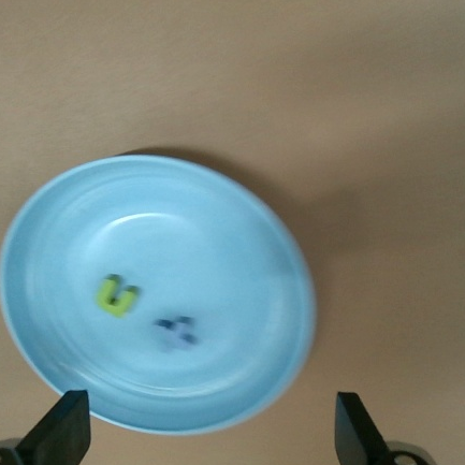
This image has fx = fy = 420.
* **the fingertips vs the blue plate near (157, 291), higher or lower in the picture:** lower
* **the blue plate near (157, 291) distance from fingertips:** 132 mm
